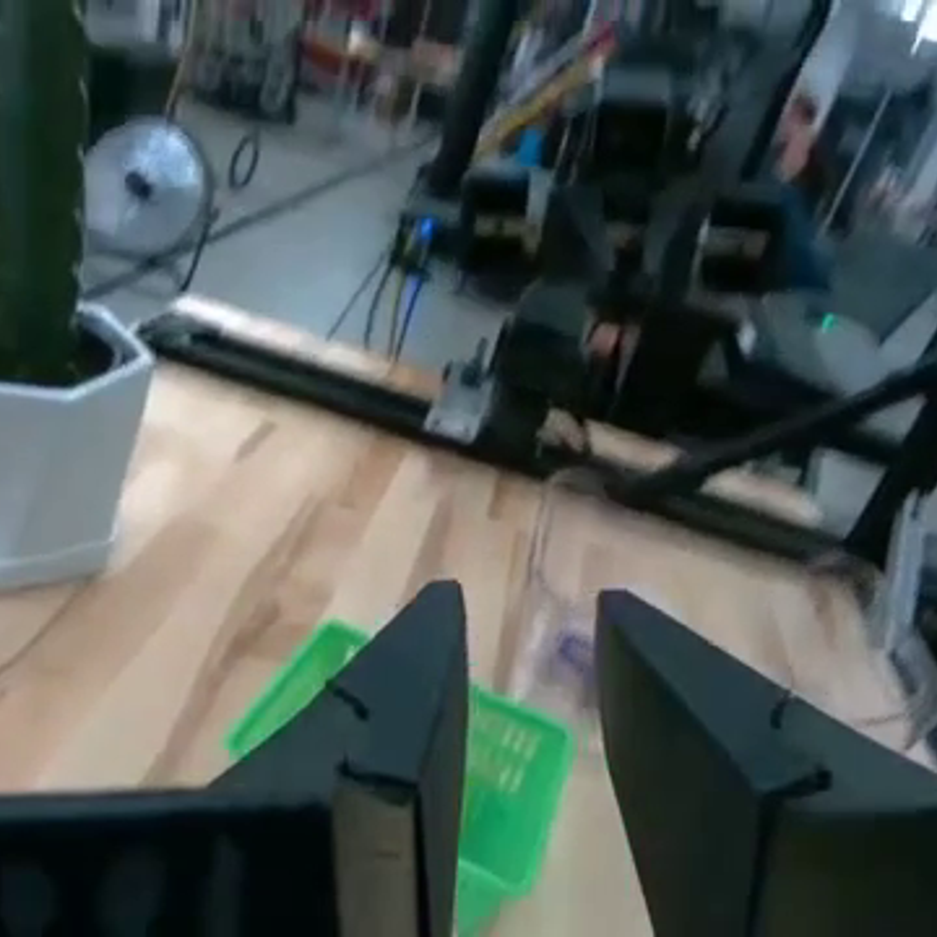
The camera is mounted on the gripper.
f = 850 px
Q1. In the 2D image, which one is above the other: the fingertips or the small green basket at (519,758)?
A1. the fingertips

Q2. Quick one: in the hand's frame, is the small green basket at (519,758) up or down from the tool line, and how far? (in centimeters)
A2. 25.2 centimeters down

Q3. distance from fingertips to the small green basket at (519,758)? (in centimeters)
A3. 38.7 centimeters

